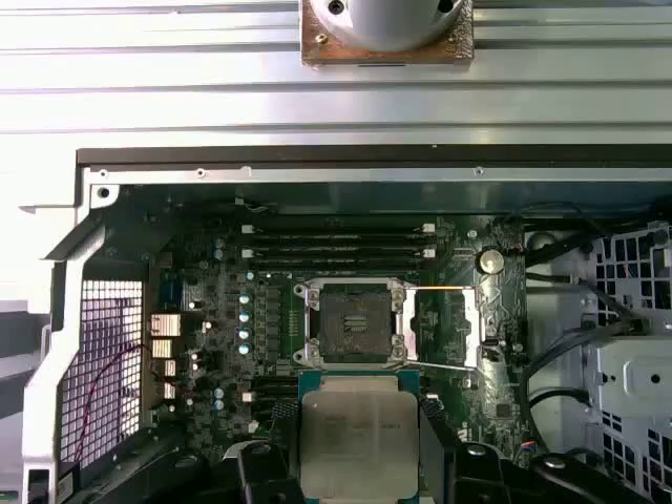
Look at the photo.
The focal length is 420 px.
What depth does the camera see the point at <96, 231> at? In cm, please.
Measured from the camera, the point at <96, 231> is 22.4 centimetres away.

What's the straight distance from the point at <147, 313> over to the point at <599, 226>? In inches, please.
Measured point to point, the point at <147, 313> and the point at <599, 226> are 14.4 inches apart.

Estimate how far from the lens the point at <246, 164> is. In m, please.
Measured from the camera, the point at <246, 164> is 0.206 metres away.

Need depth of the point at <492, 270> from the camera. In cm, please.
The point at <492, 270> is at a depth of 34.3 centimetres.

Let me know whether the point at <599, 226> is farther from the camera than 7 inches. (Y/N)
Y.

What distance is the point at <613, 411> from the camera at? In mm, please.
The distance between the lens and the point at <613, 411> is 260 millimetres.

